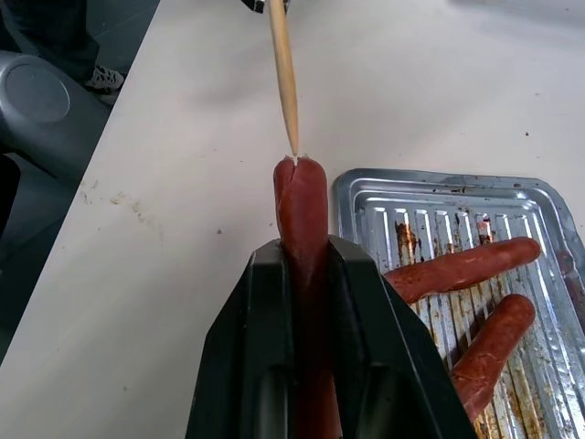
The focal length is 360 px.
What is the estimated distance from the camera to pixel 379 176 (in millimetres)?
207

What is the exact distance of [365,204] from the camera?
20.1cm

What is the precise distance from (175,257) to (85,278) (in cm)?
4.3

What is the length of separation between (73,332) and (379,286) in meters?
0.152

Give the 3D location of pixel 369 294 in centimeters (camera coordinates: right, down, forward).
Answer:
(1.5, 1.4, 6.7)

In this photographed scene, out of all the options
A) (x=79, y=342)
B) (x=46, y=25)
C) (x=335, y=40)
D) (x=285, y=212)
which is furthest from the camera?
(x=46, y=25)

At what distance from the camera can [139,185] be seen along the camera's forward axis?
198mm

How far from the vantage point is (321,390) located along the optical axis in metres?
0.077

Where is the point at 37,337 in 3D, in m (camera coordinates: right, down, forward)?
(-0.110, 0.052, 0.157)

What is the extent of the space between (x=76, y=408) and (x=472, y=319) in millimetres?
190

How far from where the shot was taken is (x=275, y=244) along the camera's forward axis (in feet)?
0.305

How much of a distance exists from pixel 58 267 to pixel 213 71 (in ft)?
0.485

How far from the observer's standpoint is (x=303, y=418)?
76mm

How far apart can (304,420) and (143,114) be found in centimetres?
19.6

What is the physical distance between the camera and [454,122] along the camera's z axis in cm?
24.4

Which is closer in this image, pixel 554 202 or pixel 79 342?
pixel 79 342

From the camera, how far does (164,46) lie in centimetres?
23.7

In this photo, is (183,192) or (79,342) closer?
(79,342)

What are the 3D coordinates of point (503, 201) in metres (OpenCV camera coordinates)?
(0.131, -0.011, 0.217)

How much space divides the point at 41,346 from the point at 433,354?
167 millimetres

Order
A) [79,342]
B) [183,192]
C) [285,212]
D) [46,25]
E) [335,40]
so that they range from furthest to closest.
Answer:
[46,25], [335,40], [183,192], [79,342], [285,212]

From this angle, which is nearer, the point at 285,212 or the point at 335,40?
the point at 285,212

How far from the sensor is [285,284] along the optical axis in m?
0.071
